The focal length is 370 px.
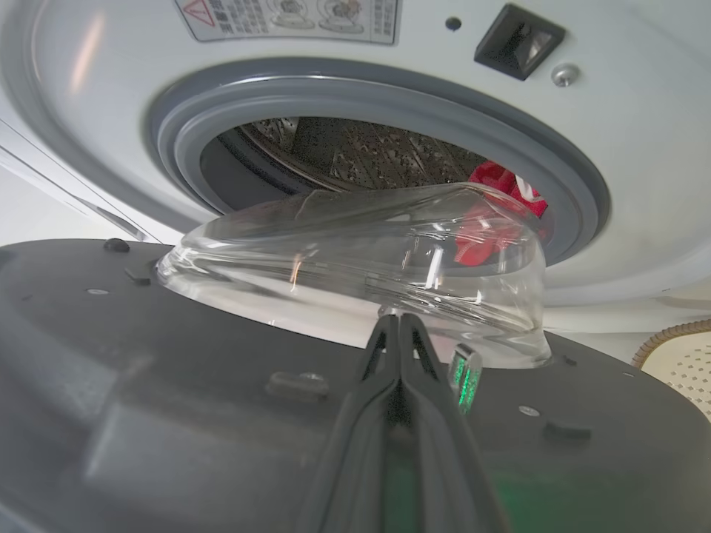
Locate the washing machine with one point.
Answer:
[655,148]

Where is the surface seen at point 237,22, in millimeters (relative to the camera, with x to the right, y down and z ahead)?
(-44, -92, 145)

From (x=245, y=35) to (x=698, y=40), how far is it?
0.155 metres

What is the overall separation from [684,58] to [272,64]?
0.150m

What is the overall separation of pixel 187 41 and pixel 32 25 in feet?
0.221

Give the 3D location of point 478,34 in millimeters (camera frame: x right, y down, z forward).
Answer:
(41, -78, 123)

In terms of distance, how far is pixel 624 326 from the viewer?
1.413 ft

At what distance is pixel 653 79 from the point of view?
119 millimetres

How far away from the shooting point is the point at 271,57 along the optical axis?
0.157 meters

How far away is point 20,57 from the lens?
0.181 meters

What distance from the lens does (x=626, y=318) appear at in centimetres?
40.5

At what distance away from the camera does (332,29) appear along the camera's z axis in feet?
0.452

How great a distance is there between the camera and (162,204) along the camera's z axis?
346 mm

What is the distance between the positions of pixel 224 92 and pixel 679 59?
0.181 m

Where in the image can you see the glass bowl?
(358,252)

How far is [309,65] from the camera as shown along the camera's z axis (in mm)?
155
